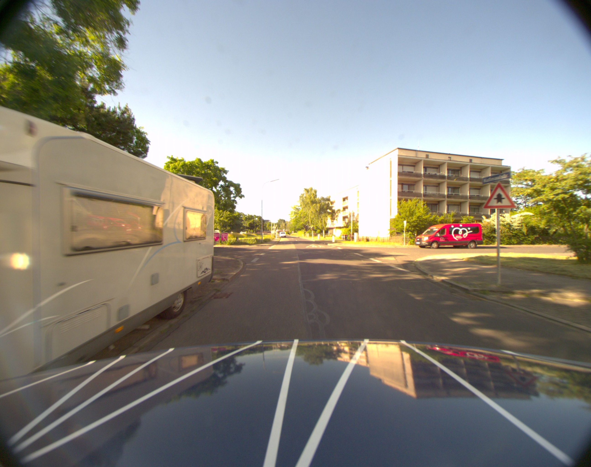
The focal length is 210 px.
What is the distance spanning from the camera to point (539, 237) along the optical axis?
82.8 ft

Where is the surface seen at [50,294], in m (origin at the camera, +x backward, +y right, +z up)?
(-1.78, -2.11, -0.50)

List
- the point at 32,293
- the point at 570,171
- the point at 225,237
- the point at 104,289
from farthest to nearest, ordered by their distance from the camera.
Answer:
the point at 225,237, the point at 570,171, the point at 104,289, the point at 32,293

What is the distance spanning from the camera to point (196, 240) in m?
4.60

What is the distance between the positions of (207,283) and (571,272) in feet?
39.5

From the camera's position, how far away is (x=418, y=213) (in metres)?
22.6

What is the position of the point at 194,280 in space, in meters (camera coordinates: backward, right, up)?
(-4.38, -2.15, -0.95)

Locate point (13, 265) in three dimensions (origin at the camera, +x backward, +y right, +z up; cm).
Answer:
(-155, -211, -22)

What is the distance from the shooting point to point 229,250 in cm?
1864

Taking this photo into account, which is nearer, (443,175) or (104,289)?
(104,289)

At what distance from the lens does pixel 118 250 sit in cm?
246

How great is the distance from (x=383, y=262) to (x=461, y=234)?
44.4 feet

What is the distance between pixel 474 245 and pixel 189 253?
977 inches

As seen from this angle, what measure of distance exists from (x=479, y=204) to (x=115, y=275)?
4474 centimetres

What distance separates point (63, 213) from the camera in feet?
6.11

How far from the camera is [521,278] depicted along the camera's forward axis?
23.3 ft

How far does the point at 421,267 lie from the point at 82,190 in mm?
11366

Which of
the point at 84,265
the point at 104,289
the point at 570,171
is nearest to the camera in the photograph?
the point at 84,265

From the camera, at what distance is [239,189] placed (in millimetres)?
31077

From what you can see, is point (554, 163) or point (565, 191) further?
point (554, 163)

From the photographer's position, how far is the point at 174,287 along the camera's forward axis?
364cm

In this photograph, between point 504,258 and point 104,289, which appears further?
point 504,258

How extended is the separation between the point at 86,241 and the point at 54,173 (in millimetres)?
657
